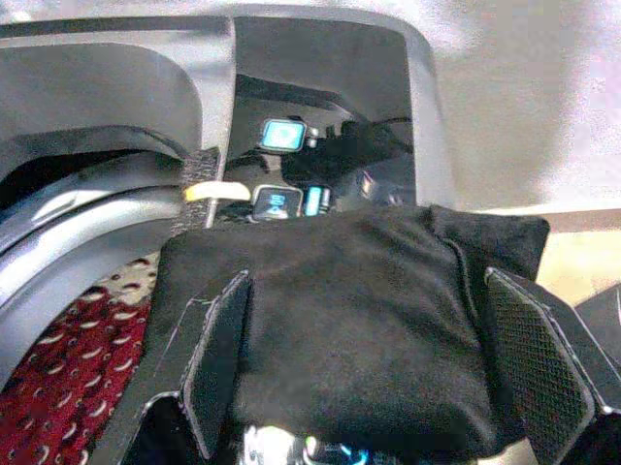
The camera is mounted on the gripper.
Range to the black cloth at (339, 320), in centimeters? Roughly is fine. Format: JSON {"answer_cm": 12}
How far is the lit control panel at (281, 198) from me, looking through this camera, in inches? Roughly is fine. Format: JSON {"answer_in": 7}
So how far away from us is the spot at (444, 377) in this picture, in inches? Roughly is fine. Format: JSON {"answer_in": 4}
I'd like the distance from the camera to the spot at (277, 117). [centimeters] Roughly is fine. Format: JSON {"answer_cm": 21}
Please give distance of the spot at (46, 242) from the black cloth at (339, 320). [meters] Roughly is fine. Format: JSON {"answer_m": 0.39}
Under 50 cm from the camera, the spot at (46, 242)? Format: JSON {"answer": true}
